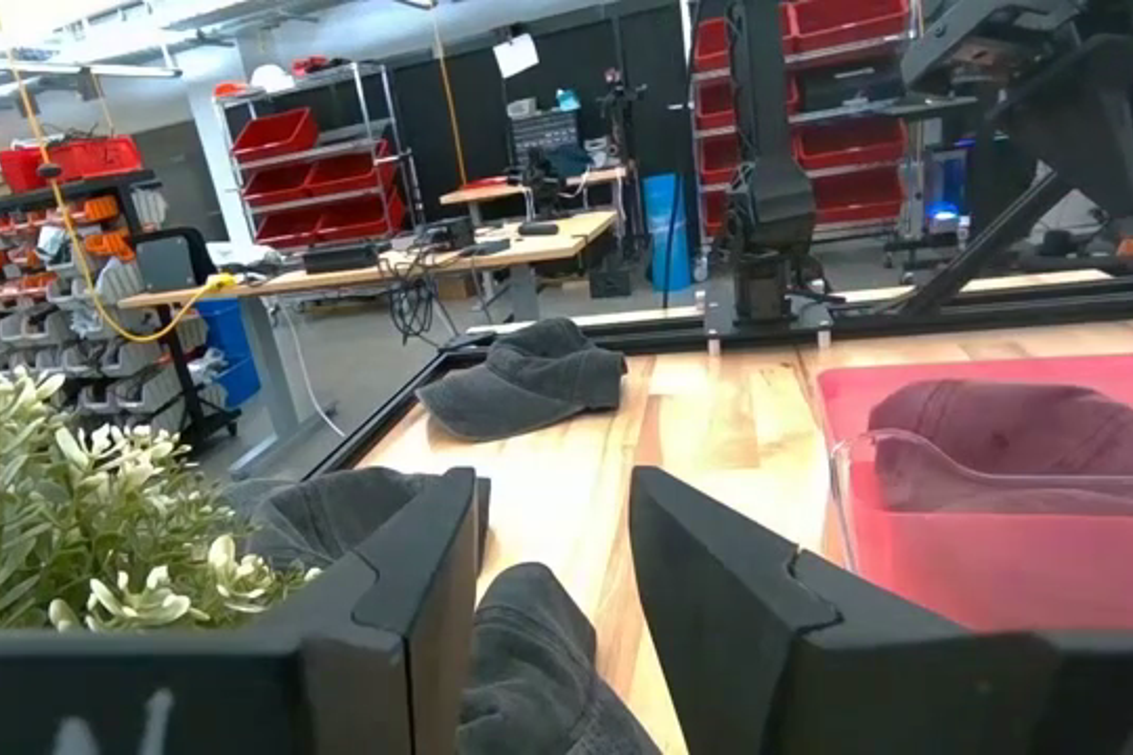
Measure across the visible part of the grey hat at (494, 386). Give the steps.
Actual size: about 19.5 cm
Edges: (426, 406), (616, 353)
Apparent size = sqrt((616 - 426)^2 + (406 - 353)^2) = 197 px
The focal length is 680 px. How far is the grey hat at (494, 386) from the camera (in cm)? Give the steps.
Distance from the camera = focal length * actual size / apparent size = 680 * 19.5 / 197 = 67.3 cm
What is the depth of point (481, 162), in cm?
441.2
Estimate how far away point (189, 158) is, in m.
4.769
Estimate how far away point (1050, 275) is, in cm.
72.0
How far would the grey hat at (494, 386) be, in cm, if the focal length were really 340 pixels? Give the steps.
Distance from the camera = focal length * actual size / apparent size = 340 * 19.5 / 197 = 33.7 cm
